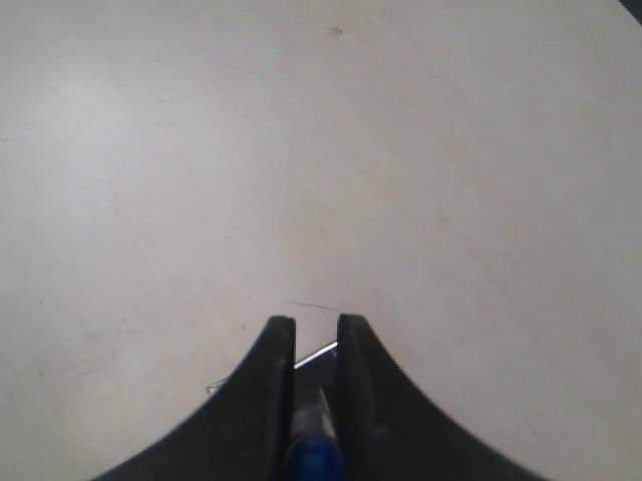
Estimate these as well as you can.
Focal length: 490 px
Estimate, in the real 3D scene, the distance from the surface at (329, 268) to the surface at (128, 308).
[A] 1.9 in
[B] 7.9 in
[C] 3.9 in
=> [C] 3.9 in
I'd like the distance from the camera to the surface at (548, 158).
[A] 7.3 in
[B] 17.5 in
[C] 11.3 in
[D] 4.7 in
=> [C] 11.3 in
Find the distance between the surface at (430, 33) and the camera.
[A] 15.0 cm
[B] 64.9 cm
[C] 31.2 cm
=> [C] 31.2 cm
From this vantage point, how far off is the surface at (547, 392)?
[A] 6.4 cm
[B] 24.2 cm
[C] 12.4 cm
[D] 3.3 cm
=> [B] 24.2 cm
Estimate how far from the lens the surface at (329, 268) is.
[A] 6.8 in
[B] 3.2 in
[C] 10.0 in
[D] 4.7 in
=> [C] 10.0 in
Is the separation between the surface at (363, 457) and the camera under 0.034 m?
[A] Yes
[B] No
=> [B] No
